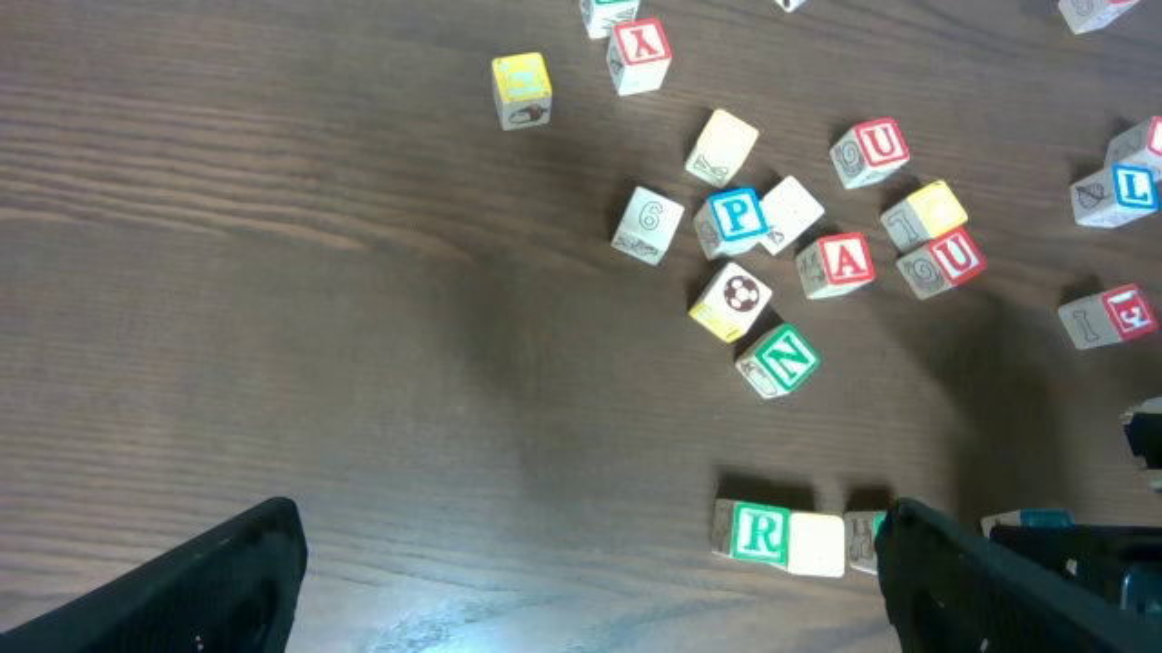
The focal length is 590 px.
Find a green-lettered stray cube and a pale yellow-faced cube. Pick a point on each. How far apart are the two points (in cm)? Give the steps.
Green-lettered stray cube: pixel (776, 363), depth ≈ 32.1 cm
Pale yellow-faced cube: pixel (521, 87), depth ≈ 34.0 cm
Gap in the image plane ≈ 21.2 cm
Depth gap = 34.0 - 32.1 = 1.9 cm
Distance = √(gap in the image plane² + depth gap²) = √(21.2² + 1.9²) = 21.3 cm
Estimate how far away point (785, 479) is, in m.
0.34
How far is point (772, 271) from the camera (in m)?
0.37
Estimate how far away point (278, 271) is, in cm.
32.9
